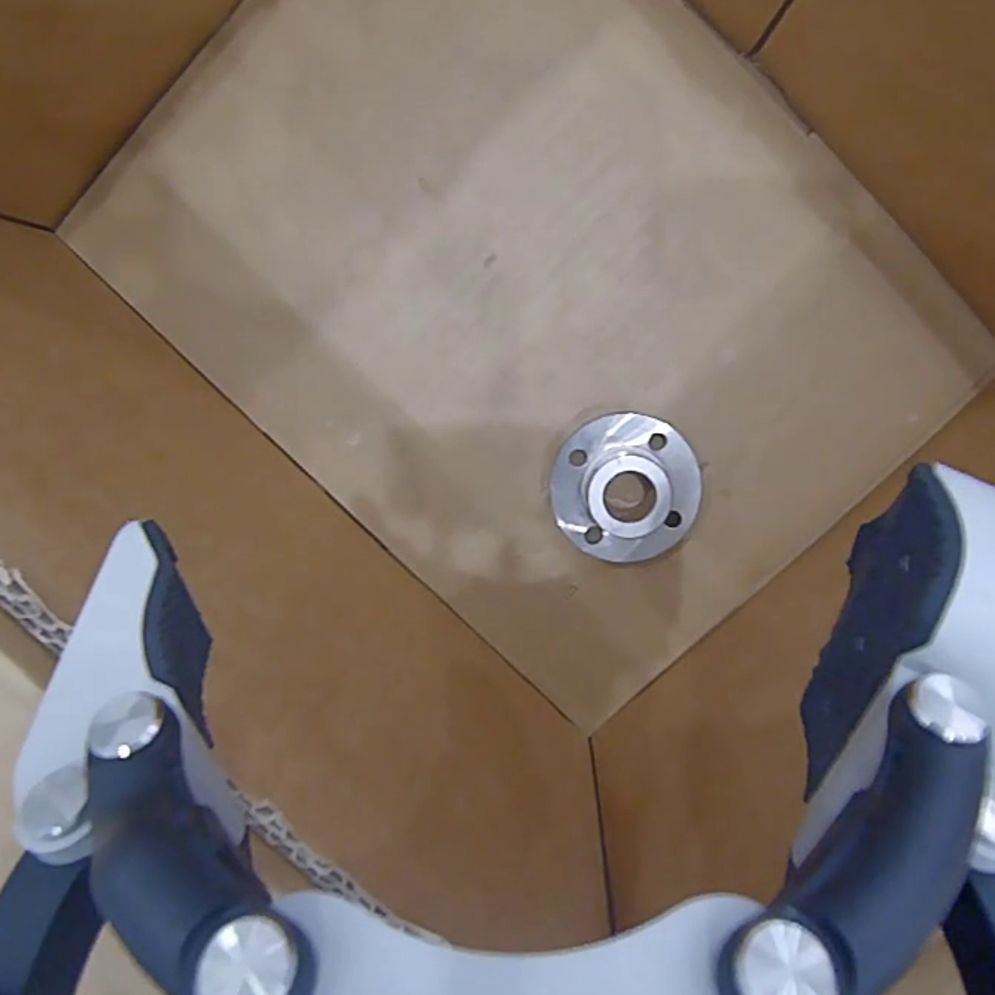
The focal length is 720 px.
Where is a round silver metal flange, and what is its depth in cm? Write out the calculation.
Location: (626, 480)
Edges: (550, 487), (700, 487)
Size in pixels = 700 - 550 = 150 px
Actual size ≈ 5.7 cm
Distance = focal length · actual size / size in pixels = 720 · 5.7 / 150 = 27.4 cm
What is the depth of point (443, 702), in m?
0.225
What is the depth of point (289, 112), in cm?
25.1
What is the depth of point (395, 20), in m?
0.244
